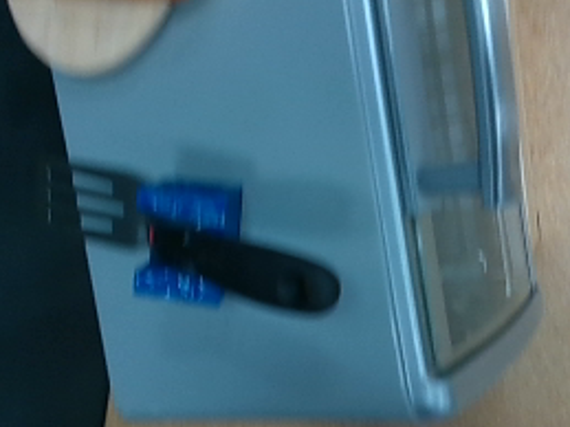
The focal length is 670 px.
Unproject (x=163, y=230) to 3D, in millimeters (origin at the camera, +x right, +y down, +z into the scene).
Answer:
(-55, 8, 309)

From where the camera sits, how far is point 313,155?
318 mm

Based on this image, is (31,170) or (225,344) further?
(31,170)

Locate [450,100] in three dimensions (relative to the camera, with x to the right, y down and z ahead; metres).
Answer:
(0.085, -0.058, 0.342)

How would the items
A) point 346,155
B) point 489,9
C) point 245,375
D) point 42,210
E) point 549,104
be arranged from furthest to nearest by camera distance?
point 549,104 → point 42,210 → point 245,375 → point 346,155 → point 489,9

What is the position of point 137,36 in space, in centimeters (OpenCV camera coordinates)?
(-7.2, -8.7, 33.2)

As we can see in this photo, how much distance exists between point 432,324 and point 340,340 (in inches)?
1.77

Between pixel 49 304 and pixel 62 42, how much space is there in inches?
12.54

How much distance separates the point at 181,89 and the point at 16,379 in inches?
14.56

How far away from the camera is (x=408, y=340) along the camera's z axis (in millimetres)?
313

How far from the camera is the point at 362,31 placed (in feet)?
0.991

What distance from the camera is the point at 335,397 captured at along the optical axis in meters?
0.332

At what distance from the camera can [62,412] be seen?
26.01 inches

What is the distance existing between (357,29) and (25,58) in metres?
0.312

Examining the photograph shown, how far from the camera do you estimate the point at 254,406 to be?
13.87 inches

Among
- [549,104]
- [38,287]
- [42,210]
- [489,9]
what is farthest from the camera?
[38,287]

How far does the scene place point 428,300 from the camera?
1.034 feet

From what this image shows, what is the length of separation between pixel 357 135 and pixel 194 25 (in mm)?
100

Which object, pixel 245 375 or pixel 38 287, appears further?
pixel 38 287

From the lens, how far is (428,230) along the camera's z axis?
0.317 meters

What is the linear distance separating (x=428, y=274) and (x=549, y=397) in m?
0.281

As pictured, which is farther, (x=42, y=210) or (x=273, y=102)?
(x=42, y=210)

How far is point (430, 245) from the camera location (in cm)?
31.9
